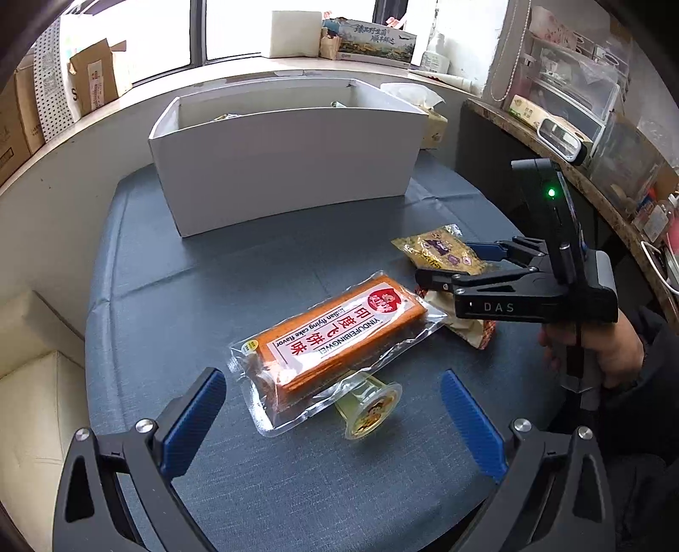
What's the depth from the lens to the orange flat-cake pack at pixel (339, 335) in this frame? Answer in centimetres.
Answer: About 17.6 cm from the camera.
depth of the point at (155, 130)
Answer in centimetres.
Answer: It's roughly 16.2 cm from the lens.
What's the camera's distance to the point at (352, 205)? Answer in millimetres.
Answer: About 300 mm from the camera.
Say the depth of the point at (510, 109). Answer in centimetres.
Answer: Somewhere near 50.9 cm.
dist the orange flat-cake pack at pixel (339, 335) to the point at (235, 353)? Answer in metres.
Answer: approx 0.081 m
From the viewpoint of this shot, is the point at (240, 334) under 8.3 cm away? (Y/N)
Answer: N
